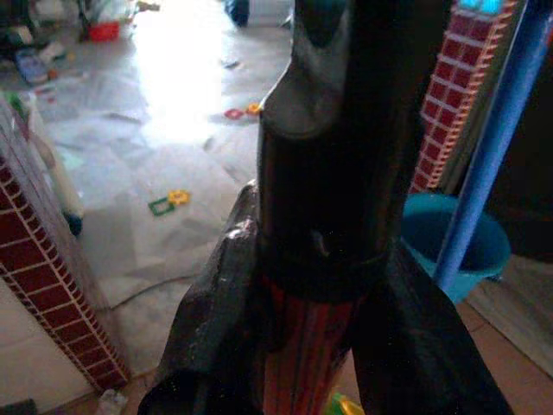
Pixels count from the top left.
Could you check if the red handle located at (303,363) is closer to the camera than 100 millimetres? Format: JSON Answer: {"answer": true}
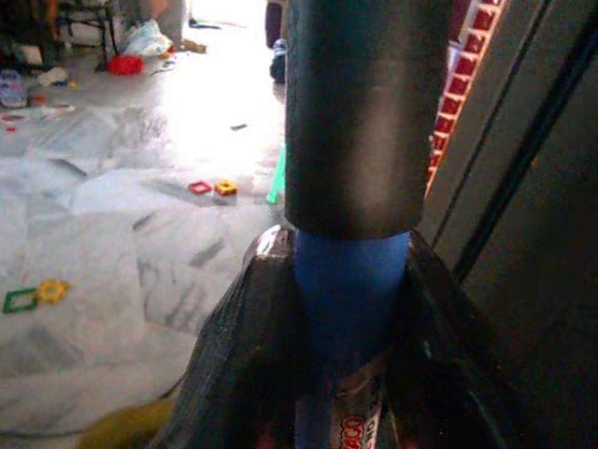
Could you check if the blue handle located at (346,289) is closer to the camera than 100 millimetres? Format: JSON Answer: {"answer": true}
